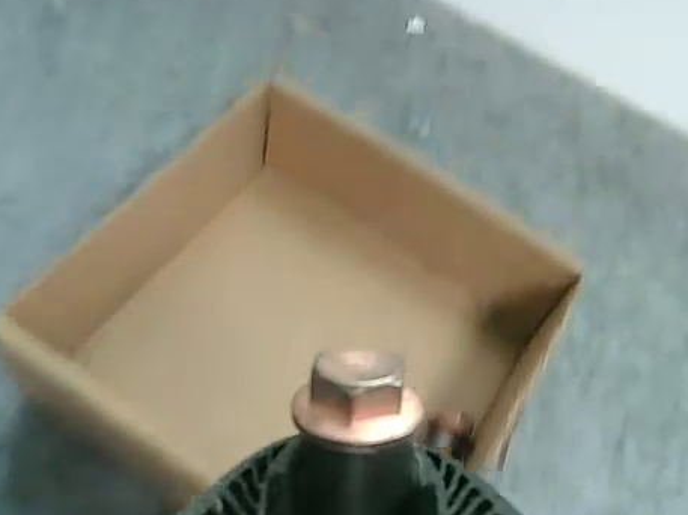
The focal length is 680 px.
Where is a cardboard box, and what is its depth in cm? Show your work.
Location: (124, 252)
Edges: (178, 498), (400, 147)
Apparent size = sqrt((400 - 178)**2 + (498 - 147)**2) = 415 px
Real size ~ 15.8 cm
Depth = focal length * real size / apparent size = 680 * 15.8 / 415 = 25.9 cm
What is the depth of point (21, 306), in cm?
21.4
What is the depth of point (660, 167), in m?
0.381
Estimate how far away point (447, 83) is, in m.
0.378
